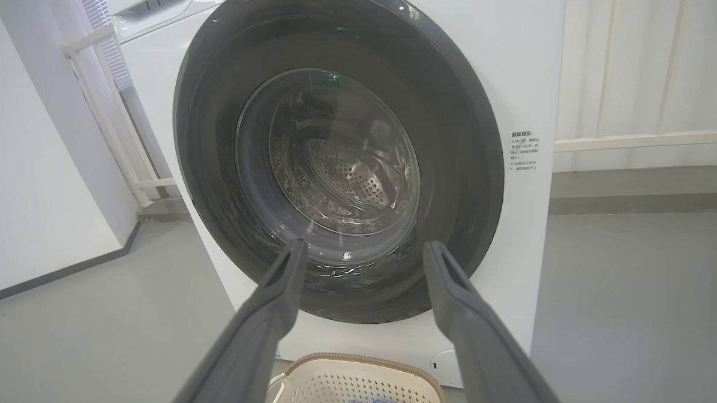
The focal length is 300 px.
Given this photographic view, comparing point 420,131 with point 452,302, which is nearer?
point 452,302

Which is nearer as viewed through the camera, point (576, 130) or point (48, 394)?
point (48, 394)

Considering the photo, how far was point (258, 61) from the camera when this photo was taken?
38.2 centimetres

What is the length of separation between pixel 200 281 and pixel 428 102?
1.15 metres

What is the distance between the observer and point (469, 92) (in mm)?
295

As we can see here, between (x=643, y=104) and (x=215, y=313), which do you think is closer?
(x=215, y=313)

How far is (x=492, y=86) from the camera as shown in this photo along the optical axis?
0.33m

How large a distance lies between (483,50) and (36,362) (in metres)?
1.43

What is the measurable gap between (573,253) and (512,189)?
737 mm

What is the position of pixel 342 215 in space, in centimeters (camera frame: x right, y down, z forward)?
(-2.9, 2.5, 50.8)

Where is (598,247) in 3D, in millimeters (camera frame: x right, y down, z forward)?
(754, 145, 907)

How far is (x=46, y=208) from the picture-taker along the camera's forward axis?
1.34 m

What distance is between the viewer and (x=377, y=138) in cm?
42.0

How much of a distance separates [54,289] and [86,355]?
0.77m

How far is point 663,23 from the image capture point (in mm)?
967

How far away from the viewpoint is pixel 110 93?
69.09 inches

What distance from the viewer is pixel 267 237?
0.52 metres

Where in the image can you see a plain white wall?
(20, 165)
